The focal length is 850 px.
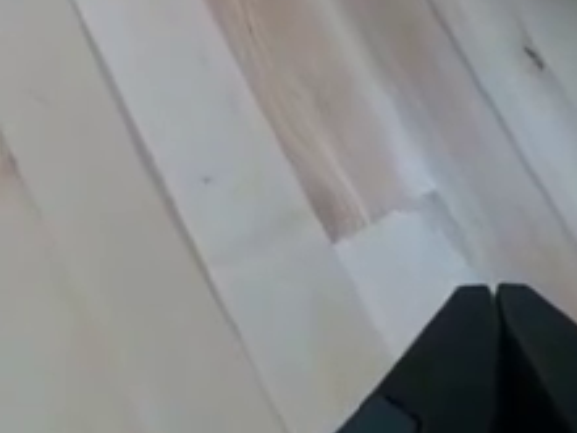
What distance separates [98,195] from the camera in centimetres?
32.1

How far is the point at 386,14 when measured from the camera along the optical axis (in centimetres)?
32.6

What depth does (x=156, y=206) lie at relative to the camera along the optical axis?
0.318 meters

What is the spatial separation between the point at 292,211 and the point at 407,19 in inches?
3.47

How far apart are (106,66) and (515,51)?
0.158 m

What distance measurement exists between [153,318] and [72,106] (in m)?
0.086

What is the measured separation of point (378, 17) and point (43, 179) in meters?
0.140

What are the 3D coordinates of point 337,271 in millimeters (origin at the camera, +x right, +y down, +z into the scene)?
(19, 20, 308)

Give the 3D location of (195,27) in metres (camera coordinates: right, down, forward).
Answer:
(-0.035, -0.073, 0.331)

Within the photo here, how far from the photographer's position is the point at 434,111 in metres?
0.317

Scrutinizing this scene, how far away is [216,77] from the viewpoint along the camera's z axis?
1.071 feet

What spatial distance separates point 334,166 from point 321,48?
0.156ft

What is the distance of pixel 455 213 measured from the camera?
0.308m

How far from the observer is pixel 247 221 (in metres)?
0.314

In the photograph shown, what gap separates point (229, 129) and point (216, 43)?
0.035 meters

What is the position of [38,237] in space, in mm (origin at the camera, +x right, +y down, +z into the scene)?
(-88, 7, 319)

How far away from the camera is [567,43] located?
0.318 m

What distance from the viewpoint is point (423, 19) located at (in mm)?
324
